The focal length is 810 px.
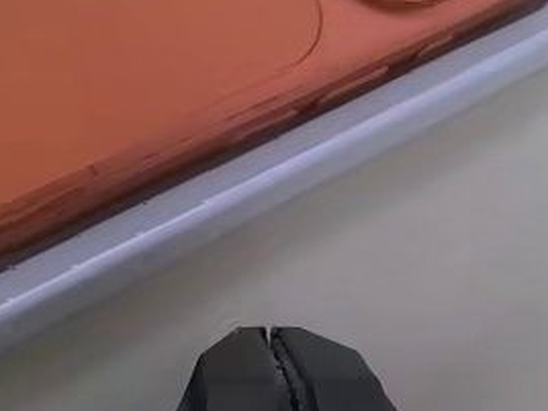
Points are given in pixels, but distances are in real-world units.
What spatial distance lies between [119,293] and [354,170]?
0.04 m

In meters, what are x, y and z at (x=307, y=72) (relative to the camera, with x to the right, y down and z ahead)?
(0.004, -0.017, 0.105)

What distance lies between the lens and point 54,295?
8.9 centimetres

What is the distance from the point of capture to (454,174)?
4.82 inches

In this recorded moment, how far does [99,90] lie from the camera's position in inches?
3.76

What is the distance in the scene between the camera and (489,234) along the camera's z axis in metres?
0.12

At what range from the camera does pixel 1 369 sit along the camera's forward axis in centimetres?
8.9

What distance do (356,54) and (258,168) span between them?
0.02m

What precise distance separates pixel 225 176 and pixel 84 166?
1.8 cm

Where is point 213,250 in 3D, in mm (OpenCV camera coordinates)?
(-8, 6, 103)

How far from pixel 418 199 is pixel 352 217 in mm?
11

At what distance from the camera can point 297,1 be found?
0.11 m

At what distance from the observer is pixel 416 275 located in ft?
0.38

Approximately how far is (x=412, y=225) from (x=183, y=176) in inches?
1.41

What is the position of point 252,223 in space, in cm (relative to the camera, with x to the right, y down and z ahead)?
(-0.3, 0.3, 10.6)

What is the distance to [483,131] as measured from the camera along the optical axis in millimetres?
127

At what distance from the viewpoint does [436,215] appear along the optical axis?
4.69 inches
